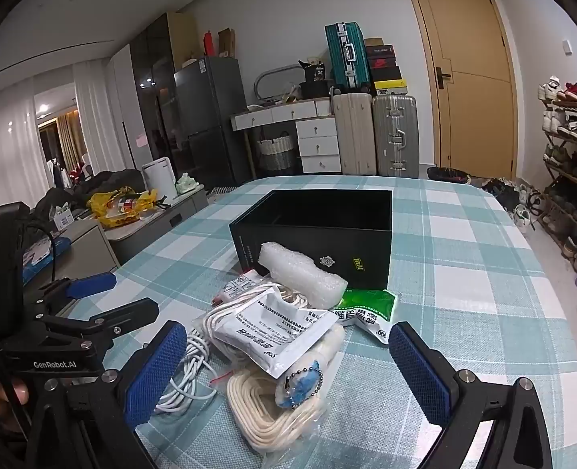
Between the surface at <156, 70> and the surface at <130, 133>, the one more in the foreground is the surface at <156, 70>.
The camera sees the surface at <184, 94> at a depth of 7 feet.
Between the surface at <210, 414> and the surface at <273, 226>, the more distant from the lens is the surface at <273, 226>.
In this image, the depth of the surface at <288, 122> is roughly 7 feet.
